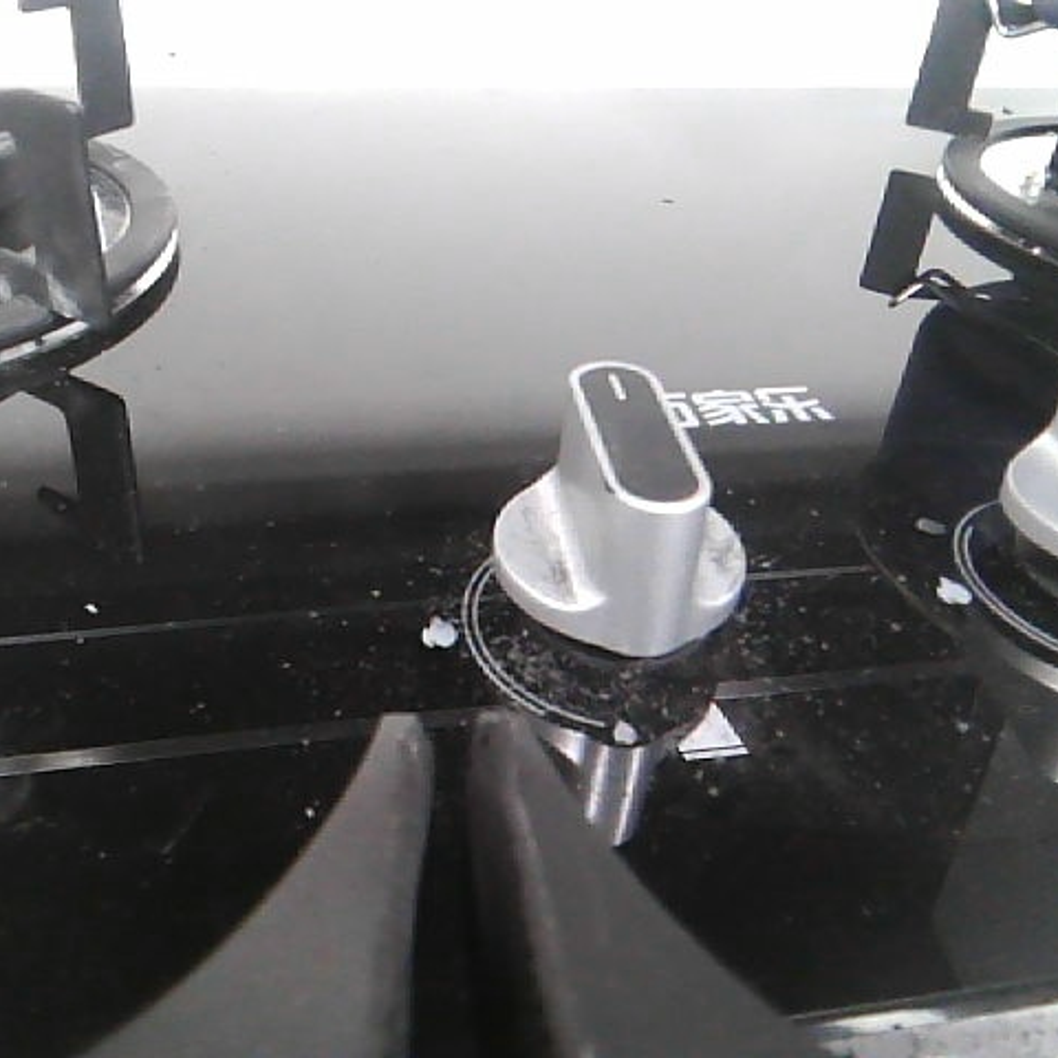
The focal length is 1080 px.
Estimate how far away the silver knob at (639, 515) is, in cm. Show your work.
Real size ≈ 3.7 cm
Edges: (576, 640), (685, 428)
Size in the image = sqrt((685 - 576)^2 + (640 - 428)^2) = 238 px
Distance from the camera = focal length * real size / size in the image = 1080 * 3.7 / 238 = 16.8 cm
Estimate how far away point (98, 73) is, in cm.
35.6
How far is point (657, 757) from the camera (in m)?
0.165
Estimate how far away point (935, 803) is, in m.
0.164
